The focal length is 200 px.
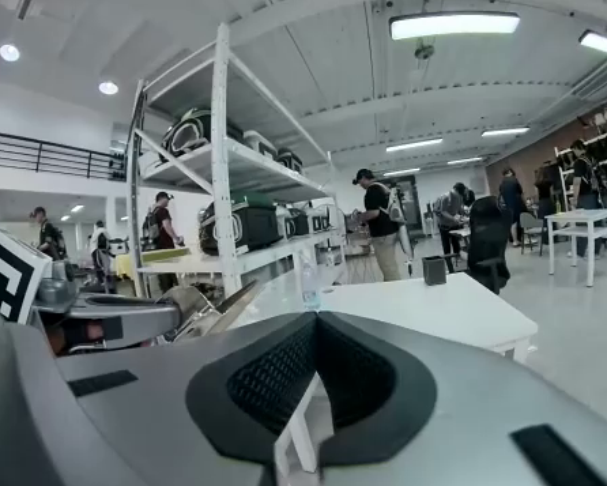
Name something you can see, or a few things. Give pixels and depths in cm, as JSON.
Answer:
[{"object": "table", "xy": [433, 313], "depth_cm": 62.7}]

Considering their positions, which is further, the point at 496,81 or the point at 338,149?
the point at 338,149

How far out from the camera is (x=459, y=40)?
1158mm

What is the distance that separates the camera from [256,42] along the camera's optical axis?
1333 mm

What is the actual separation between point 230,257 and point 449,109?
4.150 meters

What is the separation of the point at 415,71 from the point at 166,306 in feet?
9.808

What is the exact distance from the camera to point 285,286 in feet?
5.343

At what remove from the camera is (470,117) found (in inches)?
113.00

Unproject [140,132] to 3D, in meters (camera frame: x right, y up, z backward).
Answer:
(-0.779, 0.480, -0.748)

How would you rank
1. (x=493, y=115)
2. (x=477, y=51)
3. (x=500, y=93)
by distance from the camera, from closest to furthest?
(x=477, y=51), (x=500, y=93), (x=493, y=115)

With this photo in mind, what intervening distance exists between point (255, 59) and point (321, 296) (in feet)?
7.265

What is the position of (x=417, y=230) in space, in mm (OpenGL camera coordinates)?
(3048, 260, -5059)

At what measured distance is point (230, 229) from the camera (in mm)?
648

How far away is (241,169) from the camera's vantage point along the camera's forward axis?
97.1cm

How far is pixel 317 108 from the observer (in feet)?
8.696

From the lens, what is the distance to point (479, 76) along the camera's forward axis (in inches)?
66.49

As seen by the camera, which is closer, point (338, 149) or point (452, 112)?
point (452, 112)

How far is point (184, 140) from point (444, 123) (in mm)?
4646
